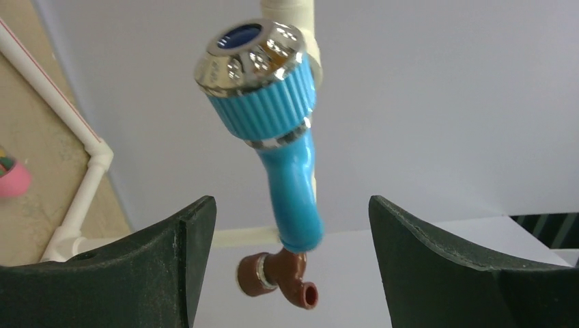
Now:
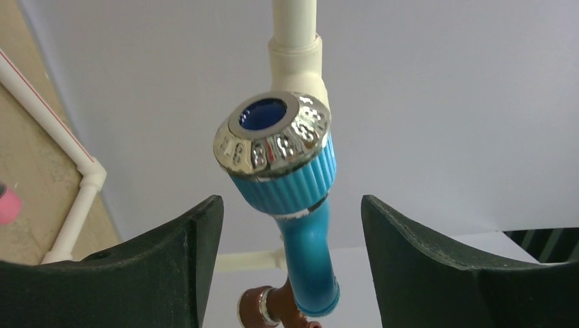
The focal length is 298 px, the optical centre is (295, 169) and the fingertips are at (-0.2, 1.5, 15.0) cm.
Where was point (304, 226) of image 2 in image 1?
[284, 159]
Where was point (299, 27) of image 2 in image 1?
out of view
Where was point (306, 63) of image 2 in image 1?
[297, 18]
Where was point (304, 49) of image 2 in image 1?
[295, 4]
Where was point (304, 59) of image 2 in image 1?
[294, 14]
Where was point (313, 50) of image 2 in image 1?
[304, 5]
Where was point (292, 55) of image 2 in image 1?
[282, 9]
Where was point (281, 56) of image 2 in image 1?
[272, 11]
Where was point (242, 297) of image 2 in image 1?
[240, 263]
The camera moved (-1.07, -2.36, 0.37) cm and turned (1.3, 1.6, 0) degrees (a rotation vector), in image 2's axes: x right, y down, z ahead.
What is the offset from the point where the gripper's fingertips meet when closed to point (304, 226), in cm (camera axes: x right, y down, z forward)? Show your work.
Same point in image 1: (284, 159)
Lens distortion: small
Corrected for the turn = (284, 159) rotated by (-1.3, -1.6, 0) degrees = (276, 166)
Disparity in y = 166 − 226 = -60 px
Pixels from centre = 166 − 169 = -3 px
Depth = (focal length × move down − pixels from centre × move ahead) ÷ disparity = (298 × (-2.36) − (-3) × 0.37) ÷ (-60) = (-703.28 − (-1.11)) ÷ (-60) = -702.17 ÷ (-60) = 11.7 cm
Right of the camera = (x − centre x) × depth ÷ focal length = (304 − 295) × 11.7 ÷ 298 = 0.4 cm
Down from the camera = (y − centre y) × depth ÷ focal length = (226 − 169) × 11.7 ÷ 298 = 2.2 cm
Offset = (right, down, depth) − fingertips = (0.4, 2.2, 11.7) − (-0.2, 1.5, 15.0) = (0.6, 0.7, -3.3) cm
Between the fingers? no
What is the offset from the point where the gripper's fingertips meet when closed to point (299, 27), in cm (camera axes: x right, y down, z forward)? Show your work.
Same point in image 1: out of view, so can't triangulate
Estimated depth ≈ 16.5 cm
Right of the camera = (x − centre x) × depth ÷ focal length = (299 − 295) × 16.5 ÷ 298 = 0.2 cm
Down from the camera = (y − centre y) × depth ÷ focal length = (27 − 169) × 16.5 ÷ 298 = -7.9 cm
Offset = (right, down, depth) − fingertips = (0.2, -7.9, 16.5) − (-0.2, 1.5, 15.0) = (0.4, -9.4, 1.5) cm
Between the fingers? no
